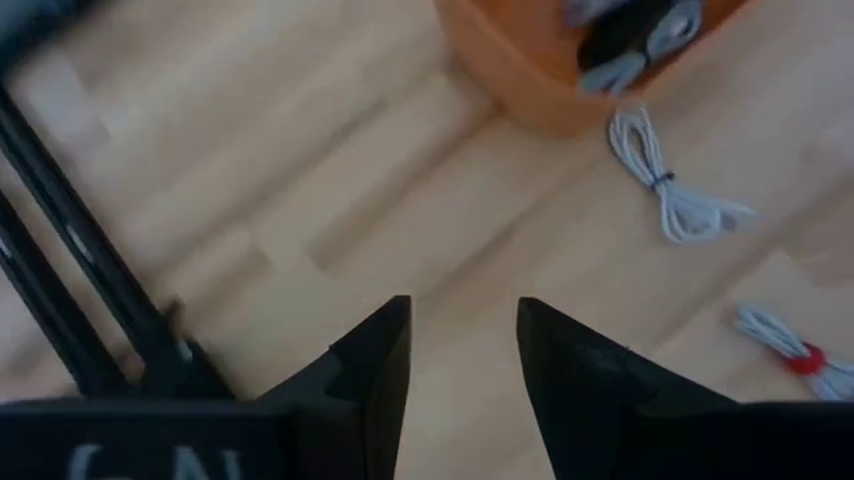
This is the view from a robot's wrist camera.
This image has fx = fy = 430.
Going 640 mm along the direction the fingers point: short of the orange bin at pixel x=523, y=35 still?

no

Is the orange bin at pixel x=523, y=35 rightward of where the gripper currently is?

yes

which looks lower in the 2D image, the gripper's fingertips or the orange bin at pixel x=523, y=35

the gripper's fingertips

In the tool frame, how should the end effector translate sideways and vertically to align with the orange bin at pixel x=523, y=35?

65 mm right, 96 mm up

